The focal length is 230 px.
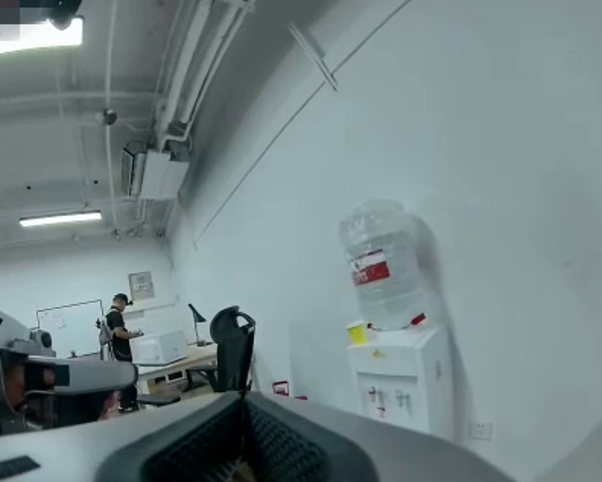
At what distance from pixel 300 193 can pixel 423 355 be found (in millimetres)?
1101

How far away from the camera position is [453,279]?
834 mm

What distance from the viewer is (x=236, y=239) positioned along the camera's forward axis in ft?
6.851

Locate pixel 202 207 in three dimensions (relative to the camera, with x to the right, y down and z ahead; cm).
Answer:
(-119.3, -44.1, 267.2)

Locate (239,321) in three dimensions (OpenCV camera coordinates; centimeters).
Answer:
(-58.8, 79.0, 209.1)

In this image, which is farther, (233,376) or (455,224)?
(233,376)

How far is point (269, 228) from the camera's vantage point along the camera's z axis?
1700mm

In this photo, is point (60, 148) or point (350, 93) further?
point (60, 148)

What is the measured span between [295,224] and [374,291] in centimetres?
79.3

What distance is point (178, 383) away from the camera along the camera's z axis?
2.761 meters

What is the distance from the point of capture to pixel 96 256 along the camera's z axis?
125.64 inches

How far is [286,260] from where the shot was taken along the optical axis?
157.5 centimetres

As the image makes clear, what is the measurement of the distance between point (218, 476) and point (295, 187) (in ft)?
4.879

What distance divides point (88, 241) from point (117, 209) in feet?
3.301

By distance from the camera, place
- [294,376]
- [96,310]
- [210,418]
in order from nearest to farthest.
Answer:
[210,418]
[294,376]
[96,310]

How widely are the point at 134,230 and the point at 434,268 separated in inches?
186.03

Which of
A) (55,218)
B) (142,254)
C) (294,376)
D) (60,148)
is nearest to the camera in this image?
(294,376)

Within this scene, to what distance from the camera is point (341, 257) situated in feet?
4.068

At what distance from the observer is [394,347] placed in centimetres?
70.0

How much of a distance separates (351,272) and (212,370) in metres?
1.254

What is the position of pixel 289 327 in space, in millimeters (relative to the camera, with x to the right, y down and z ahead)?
(-67, 614, 1560)

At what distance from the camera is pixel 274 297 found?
1690mm

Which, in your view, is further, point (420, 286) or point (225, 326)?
point (225, 326)
